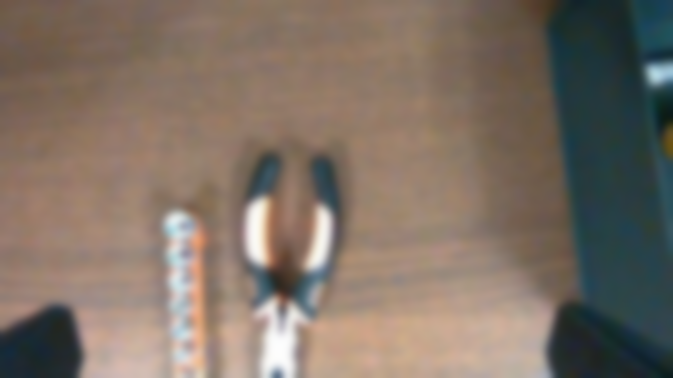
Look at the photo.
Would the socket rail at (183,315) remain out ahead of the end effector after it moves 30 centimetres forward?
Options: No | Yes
No
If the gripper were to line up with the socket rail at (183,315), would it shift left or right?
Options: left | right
left
